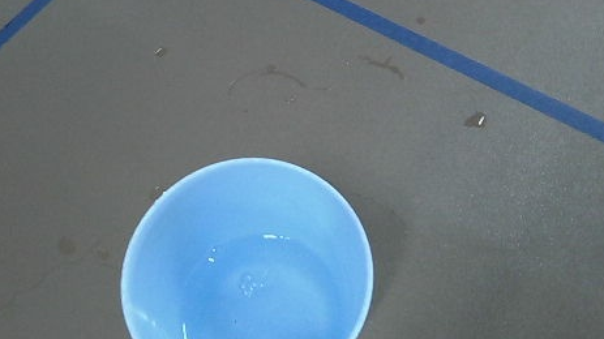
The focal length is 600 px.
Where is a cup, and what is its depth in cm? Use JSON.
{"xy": [245, 279], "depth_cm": 25.3}
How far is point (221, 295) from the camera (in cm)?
25.2
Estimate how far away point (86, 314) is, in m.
0.270
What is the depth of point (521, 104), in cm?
29.1
